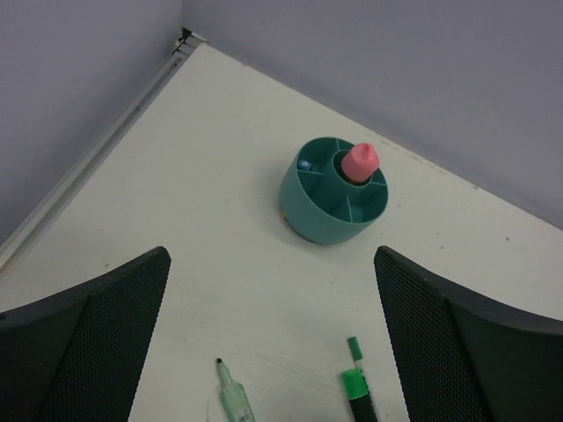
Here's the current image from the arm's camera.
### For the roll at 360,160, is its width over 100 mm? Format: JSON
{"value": false}

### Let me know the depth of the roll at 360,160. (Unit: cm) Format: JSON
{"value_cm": 43.5}

